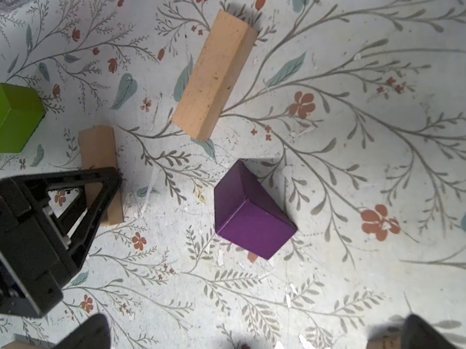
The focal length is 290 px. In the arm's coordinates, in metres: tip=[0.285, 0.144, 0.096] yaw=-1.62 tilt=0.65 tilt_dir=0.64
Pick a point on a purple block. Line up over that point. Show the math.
Purple block: at (253, 212)
Going straight down, the gripper lands at: (317, 257)
Offset right in the picture ≈ -0.030 m
Offset up in the picture ≈ 0.027 m
Picture right, in the arm's axes = (cos(yaw), sin(yaw)) = (cos(-1.62), sin(-1.62)) = (-0.049, -0.999)
Picture up, in the arm's axes = (-sin(yaw), cos(yaw)) = (0.999, -0.049)
Move = offset right × picture right + offset up × picture up = -0.030 × (-0.049, -0.999) + 0.027 × (0.999, -0.049) = (0.028, 0.029) m
Target = tip + move = (0.285, 0.144) + (0.028, 0.029) = (0.313, 0.173) m
Length of the move = √(0.028² + 0.029²) = 0.040 m
Lined up to begin with (within 0.02 m)? 0.040 ≥ 0.02, so no
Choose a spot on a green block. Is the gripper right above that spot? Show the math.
Green block: at (10, 117)
Going straight down, the gripper lands at: (317, 257)
Offset right in the picture ≈ -0.273 m
Offset up in the picture ≈ 0.094 m
Picture right, in the arm's axes = (cos(yaw), sin(yaw)) = (cos(-1.62), sin(-1.62)) = (-0.049, -0.999)
Picture up, in the arm's axes = (-sin(yaw), cos(yaw)) = (0.999, -0.049)
Move = offset right × picture right + offset up × picture up = -0.273 × (-0.049, -0.999) + 0.094 × (0.999, -0.049) = (0.107, 0.268) m
Target = tip + move = (0.285, 0.144) + (0.107, 0.268) = (0.392, 0.412) m
Length of the move = √(0.107² + 0.268²) = 0.289 m
Lined up (within 0.02 m)? 0.289 ≥ 0.02, so no
